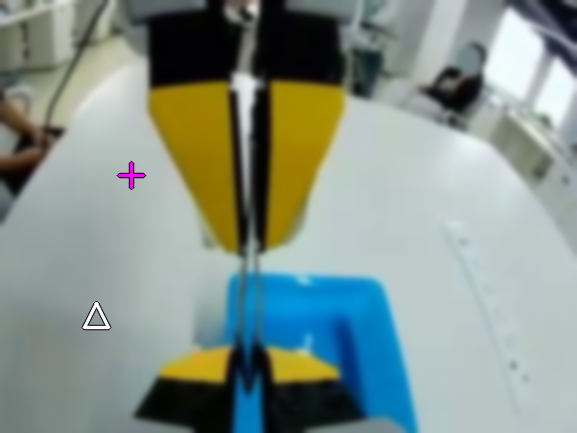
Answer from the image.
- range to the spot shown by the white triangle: 192 millimetres
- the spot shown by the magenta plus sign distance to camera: 312 millimetres
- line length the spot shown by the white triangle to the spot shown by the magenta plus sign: 179 millimetres
